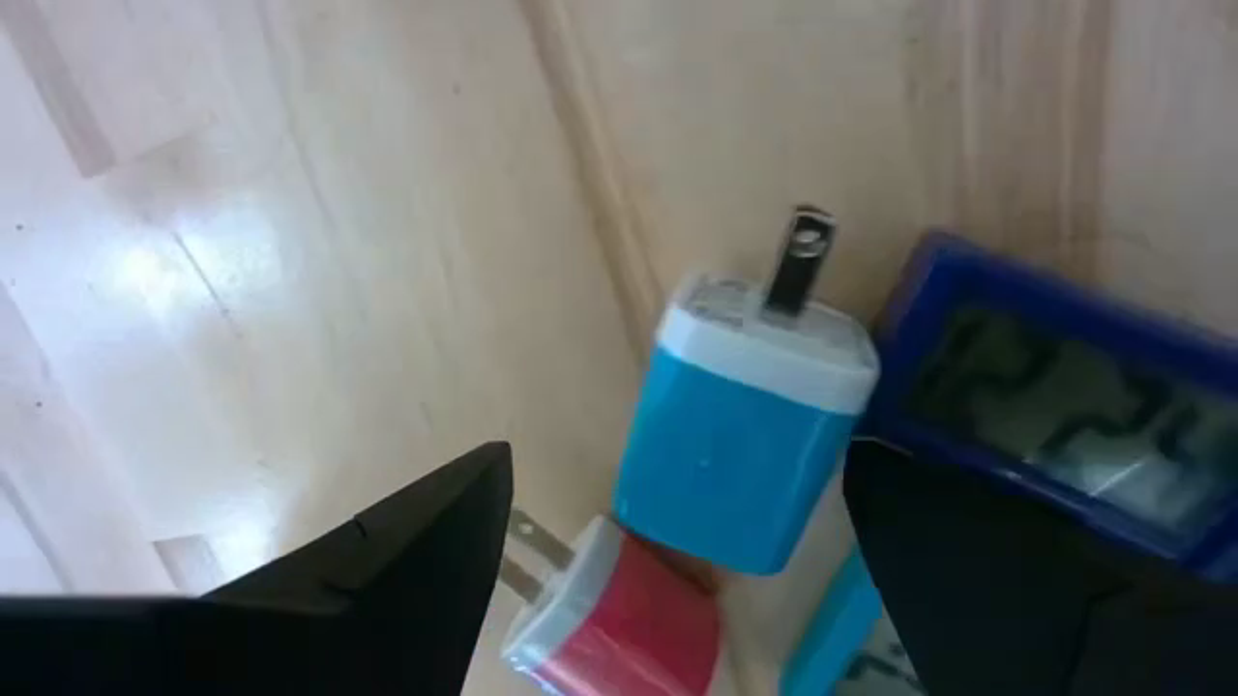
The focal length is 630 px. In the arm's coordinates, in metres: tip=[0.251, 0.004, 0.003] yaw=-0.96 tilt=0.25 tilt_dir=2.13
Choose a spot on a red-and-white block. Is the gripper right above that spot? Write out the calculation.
Red-and-white block: pixel (629, 619)
Going straight down, the gripper lands at: (682, 462)
Offset right in the image ≈ -0.009 m
Offset up in the image ≈ -0.033 m
Image right, in the arm's axes = (cos(yaw), sin(yaw)) = (cos(-0.96), sin(-0.96)) = (0.574, -0.819)
Image up, in the arm's axes = (-sin(yaw), cos(yaw)) = (0.819, 0.574)
Move = offset right × image right + offset up × image up = -0.009 × (0.574, -0.819) + (-0.033) × (0.819, 0.574) = (-0.032, -0.012) m
New position = tip + move = (0.251, 0.004) + (-0.032, -0.012) = (0.219, -0.008) m
Length of the move = √((-0.032)² + (-0.012)²) = 0.034 m
Lined up (within 0.02 m)? 0.034 ≥ 0.02, so no
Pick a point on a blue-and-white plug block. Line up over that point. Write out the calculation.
Blue-and-white plug block: pixel (745, 435)
Going straight down, the gripper lands at: (682, 462)
Offset right in the image ≈ 0.011 m
Offset up in the image ≈ 0.013 m
Image right, in the arm's axes = (cos(yaw), sin(yaw)) = (cos(-0.96), sin(-0.96)) = (0.574, -0.819)
Image up, in the arm's axes = (-sin(yaw), cos(yaw)) = (0.819, 0.574)
Move = offset right × image right + offset up × image up = 0.011 × (0.574, -0.819) + 0.013 × (0.819, 0.574) = (0.017, -0.002) m
New position = tip + move = (0.251, 0.004) + (0.017, -0.002) = (0.268, 0.002) m
Length of the move = √(0.017² + (-0.002)²) = 0.017 m
Lined up before the move (within 0.02 m)? 0.017 < 0.02, so yes
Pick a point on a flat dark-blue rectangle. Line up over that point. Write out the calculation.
Flat dark-blue rectangle: pixel (1047, 395)
Going straight down, the gripper lands at: (682, 462)
Offset right in the image ≈ 0.058 m
Offset up in the image ≈ 0.014 m
Image right, in the arm's axes = (cos(yaw), sin(yaw)) = (cos(-0.96), sin(-0.96)) = (0.574, -0.819)
Image up, in the arm's axes = (-sin(yaw), cos(yaw)) = (0.819, 0.574)
Move = offset right × image right + offset up × image up = 0.058 × (0.574, -0.819) + 0.014 × (0.819, 0.574) = (0.045, -0.039) m
New position = tip + move = (0.251, 0.004) + (0.045, -0.039) = (0.296, -0.035) m
Length of the move = √(0.045² + (-0.039)²) = 0.060 m
Lined up before the move (within 0.02 m)? 0.060 ≥ 0.02, so no
